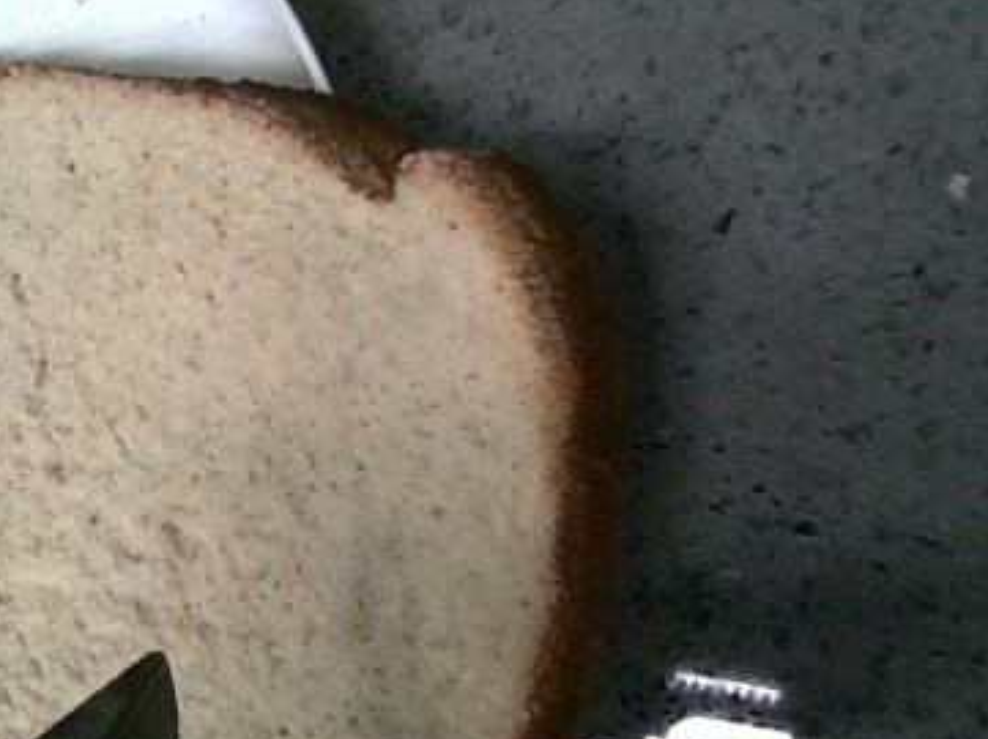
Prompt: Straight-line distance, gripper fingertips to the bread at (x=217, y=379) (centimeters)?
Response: 6.3cm.

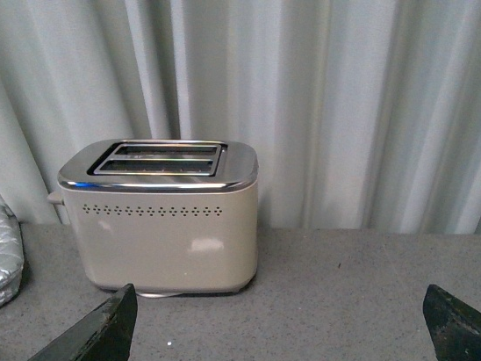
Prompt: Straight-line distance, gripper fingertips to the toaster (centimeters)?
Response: 33.4cm.

